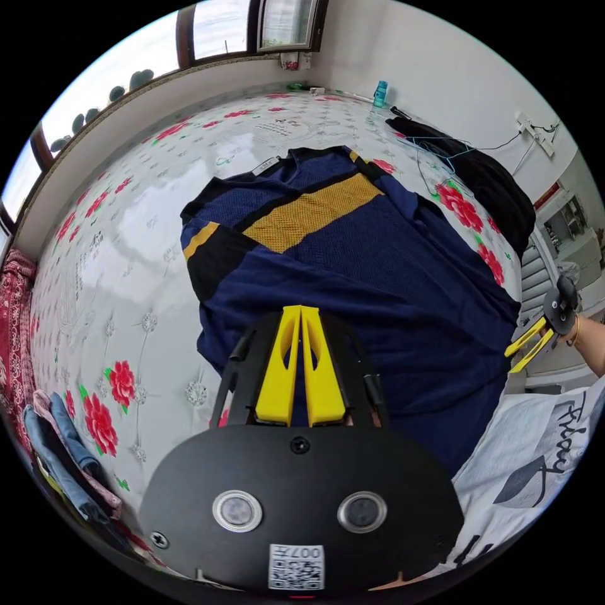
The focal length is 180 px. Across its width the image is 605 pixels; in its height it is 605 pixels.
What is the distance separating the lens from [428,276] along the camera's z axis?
10.61 inches

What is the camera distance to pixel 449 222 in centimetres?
34.3

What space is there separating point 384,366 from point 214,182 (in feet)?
1.552

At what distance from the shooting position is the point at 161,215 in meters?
0.291

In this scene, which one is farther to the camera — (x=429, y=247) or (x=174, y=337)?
(x=429, y=247)

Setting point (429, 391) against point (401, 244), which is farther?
point (401, 244)

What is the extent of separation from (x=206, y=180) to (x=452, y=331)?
0.609 m

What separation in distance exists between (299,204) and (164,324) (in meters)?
0.314

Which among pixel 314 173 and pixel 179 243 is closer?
pixel 179 243

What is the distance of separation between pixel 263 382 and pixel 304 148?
55.2 cm

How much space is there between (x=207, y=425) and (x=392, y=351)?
28.0 cm

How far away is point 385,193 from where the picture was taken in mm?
328

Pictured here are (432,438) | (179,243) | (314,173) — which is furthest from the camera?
(314,173)

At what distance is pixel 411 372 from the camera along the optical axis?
0.216 m

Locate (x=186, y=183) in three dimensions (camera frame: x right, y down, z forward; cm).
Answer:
(-30.4, -31.7, 32.5)

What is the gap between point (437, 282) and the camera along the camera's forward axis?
0.878 ft

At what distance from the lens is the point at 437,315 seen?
0.242 metres

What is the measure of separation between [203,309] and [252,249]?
0.114 metres

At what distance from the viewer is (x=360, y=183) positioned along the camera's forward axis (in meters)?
0.333

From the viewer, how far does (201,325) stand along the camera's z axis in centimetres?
23.3

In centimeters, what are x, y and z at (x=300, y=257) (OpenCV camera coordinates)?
(-0.8, -7.6, 26.5)

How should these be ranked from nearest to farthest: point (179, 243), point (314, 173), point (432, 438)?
point (432, 438) → point (179, 243) → point (314, 173)

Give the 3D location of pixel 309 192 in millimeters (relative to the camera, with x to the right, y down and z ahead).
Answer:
(7, -229, 312)
